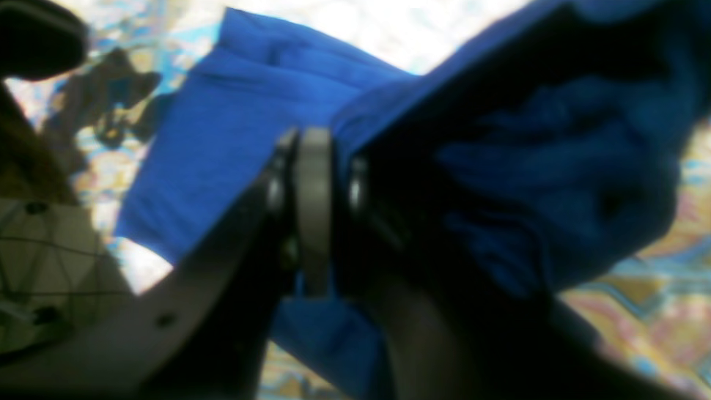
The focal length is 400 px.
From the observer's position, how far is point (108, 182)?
31.1cm

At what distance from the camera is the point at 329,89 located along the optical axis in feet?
0.797

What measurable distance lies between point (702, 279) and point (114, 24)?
0.424 metres

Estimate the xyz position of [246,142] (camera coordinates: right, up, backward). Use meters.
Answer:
(-0.070, 0.037, -0.251)

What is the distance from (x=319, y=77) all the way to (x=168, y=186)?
0.420 ft

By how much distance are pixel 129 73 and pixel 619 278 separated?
0.356 metres

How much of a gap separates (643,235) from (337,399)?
0.185 meters

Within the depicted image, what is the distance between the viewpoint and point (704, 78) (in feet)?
0.618

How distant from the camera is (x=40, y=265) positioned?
1.226 metres

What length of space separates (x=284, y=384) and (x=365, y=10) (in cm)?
24.4

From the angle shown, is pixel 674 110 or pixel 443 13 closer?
pixel 674 110

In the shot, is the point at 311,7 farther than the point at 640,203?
Yes

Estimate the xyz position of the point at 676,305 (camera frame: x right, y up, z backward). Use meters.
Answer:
(0.148, -0.048, -0.198)

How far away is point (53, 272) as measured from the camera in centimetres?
121.9

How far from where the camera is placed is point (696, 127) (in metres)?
0.191

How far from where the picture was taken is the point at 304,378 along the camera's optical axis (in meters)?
0.254

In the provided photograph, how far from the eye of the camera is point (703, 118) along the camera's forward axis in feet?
0.626

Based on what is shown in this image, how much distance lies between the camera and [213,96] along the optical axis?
0.265 m

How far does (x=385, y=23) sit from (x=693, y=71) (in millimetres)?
156

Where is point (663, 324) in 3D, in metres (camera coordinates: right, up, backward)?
(0.143, -0.058, -0.200)

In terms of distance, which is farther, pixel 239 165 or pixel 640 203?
pixel 239 165
